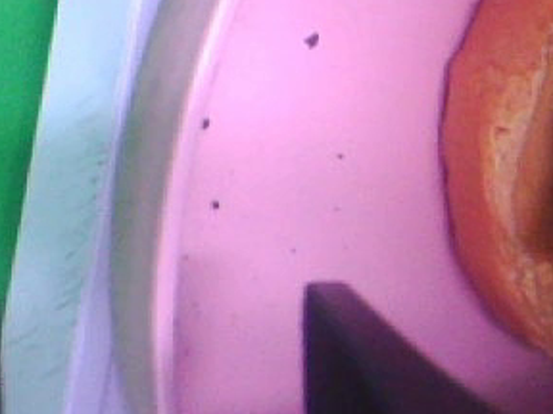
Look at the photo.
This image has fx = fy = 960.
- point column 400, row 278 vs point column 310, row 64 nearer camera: point column 310, row 64
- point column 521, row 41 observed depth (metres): 0.186
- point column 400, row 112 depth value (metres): 0.190
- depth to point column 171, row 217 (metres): 0.130
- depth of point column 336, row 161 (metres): 0.182
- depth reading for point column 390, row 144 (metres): 0.190
